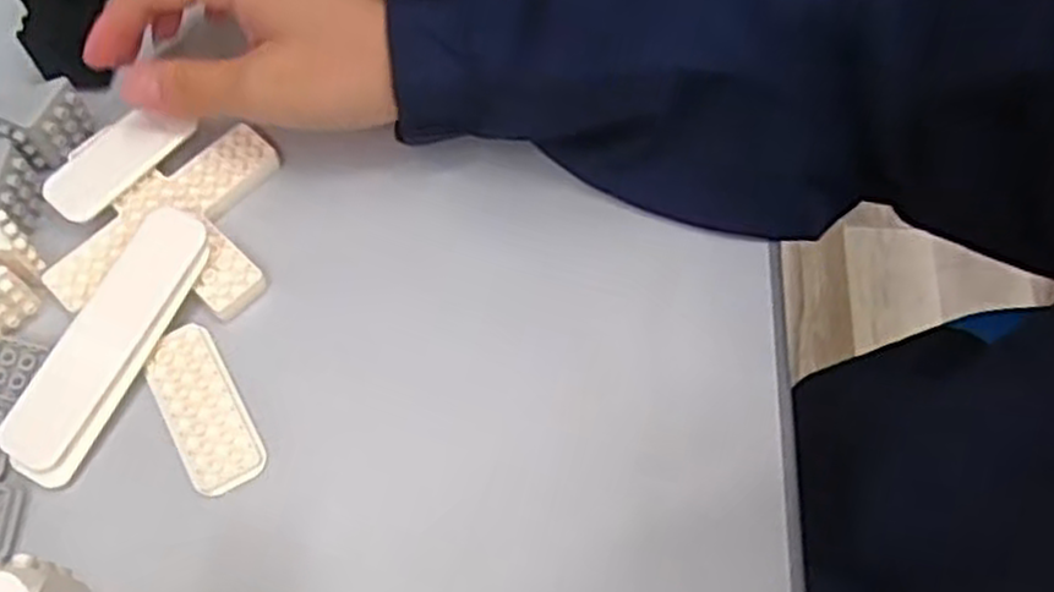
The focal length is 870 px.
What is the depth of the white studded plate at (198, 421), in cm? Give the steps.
Edge pixels: (166, 335), (239, 486)
Real size ≈ 6.2 cm
Apparent size = √((239 − 166)² + (486 − 335)²) = 168 px
Distance = focal length × real size ÷ apparent size = 870 × 6.2 ÷ 168 = 32.1 cm
